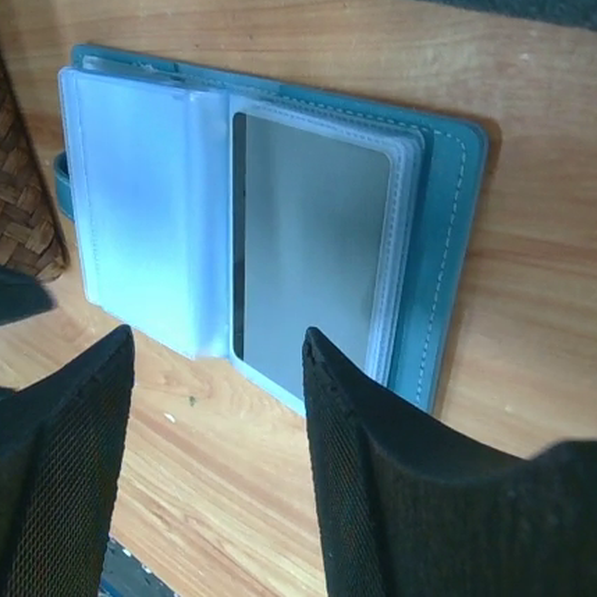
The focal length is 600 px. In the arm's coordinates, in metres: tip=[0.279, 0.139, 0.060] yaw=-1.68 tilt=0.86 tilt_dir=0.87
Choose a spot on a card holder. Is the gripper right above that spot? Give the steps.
Card holder: at (273, 196)
Going straight down, the gripper lands at: (303, 292)
Error right in the picture ≈ -0.011 m
Error up in the picture ≈ 0.026 m
Picture right, in the arm's axes = (cos(yaw), sin(yaw)) = (cos(-1.68), sin(-1.68)) = (-0.109, -0.994)
Picture up, in the arm's axes = (-sin(yaw), cos(yaw)) = (0.994, -0.109)
Move = error right × picture right + error up × picture up = -0.011 × (-0.109, -0.994) + 0.026 × (0.994, -0.109) = (0.027, 0.008) m
Target = tip + move = (0.279, 0.139) + (0.027, 0.008) = (0.306, 0.147) m
Distance to move = √(0.027² + 0.008²) = 0.028 m
Lined up (within 0.02 m)? 0.028 ≥ 0.02, so no
